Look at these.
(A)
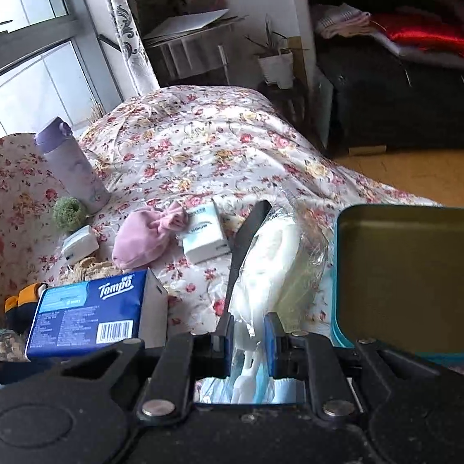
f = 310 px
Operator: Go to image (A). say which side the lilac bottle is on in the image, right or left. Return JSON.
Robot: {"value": "left"}
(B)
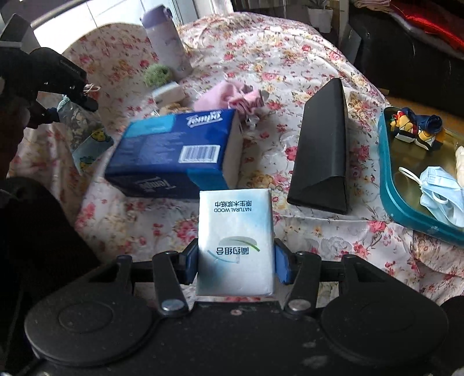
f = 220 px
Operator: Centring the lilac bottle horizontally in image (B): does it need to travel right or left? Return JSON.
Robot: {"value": "right"}
